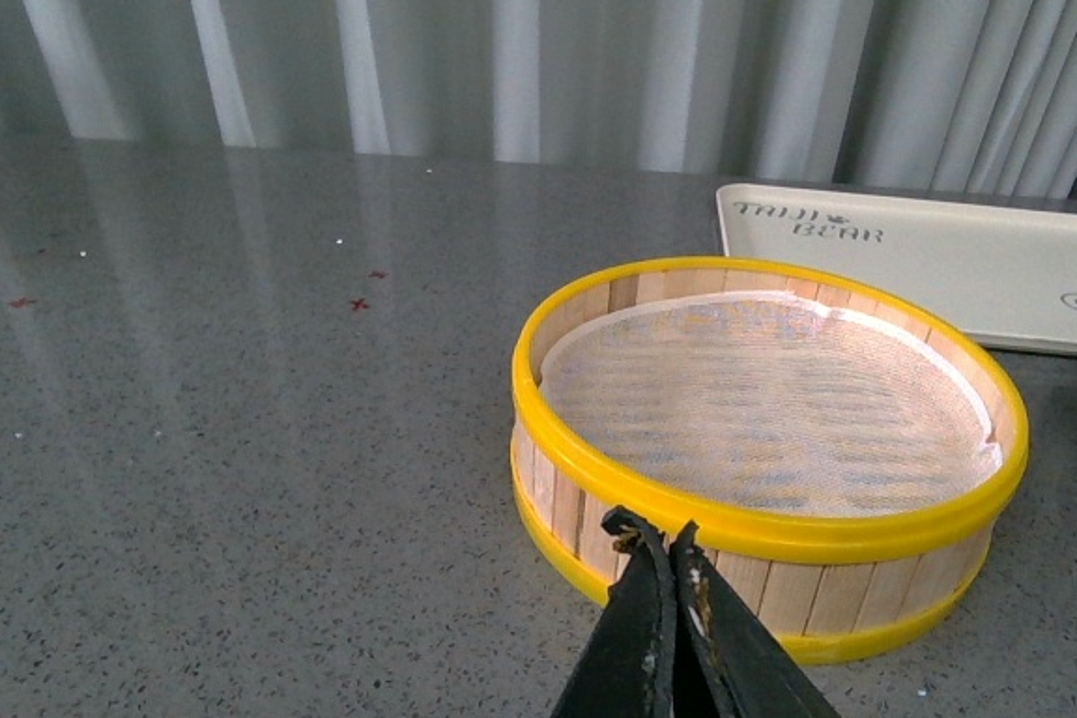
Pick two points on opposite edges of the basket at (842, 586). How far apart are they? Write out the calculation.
Real span ≈ 18.4 cm
Edge pixels: (512, 378), (993, 520)
Span in the image = sqrt((993 - 512)^2 + (520 - 378)^2) = 502 px
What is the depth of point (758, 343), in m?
0.408
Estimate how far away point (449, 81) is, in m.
0.734
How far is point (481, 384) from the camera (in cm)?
41.1
